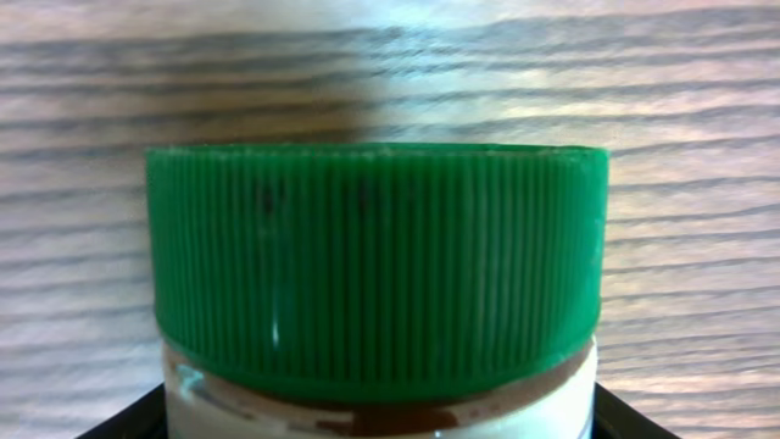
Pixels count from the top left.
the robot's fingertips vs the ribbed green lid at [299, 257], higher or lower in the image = Lower.
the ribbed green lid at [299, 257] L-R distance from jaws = 0.011 m to the left.
